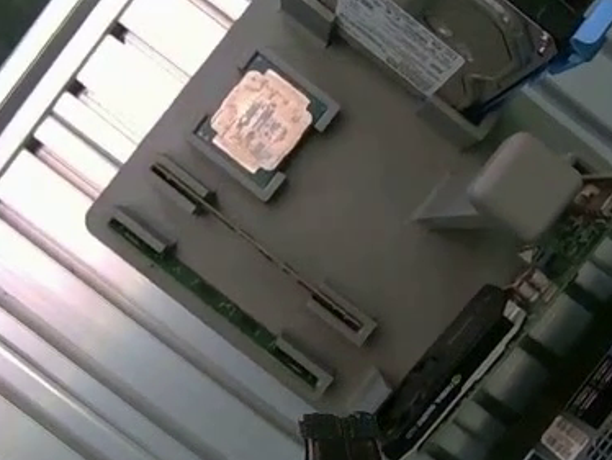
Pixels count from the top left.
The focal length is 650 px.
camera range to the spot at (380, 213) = 351 mm.
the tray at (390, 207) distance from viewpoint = 351 mm.
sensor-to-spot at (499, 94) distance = 279 mm.
